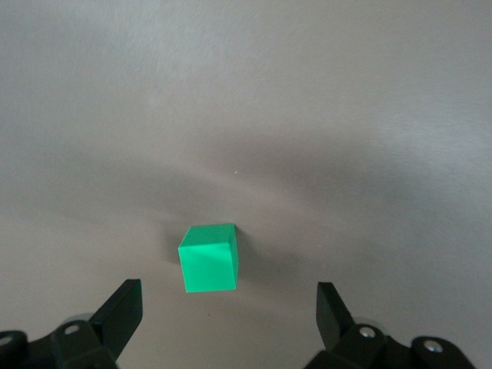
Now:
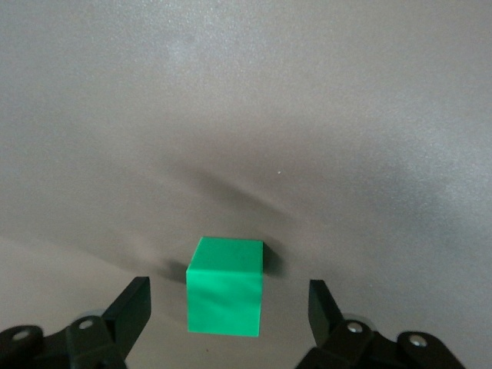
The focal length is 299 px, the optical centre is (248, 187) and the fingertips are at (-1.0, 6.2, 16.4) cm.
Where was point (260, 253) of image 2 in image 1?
[232, 231]
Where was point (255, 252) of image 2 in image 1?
[227, 231]
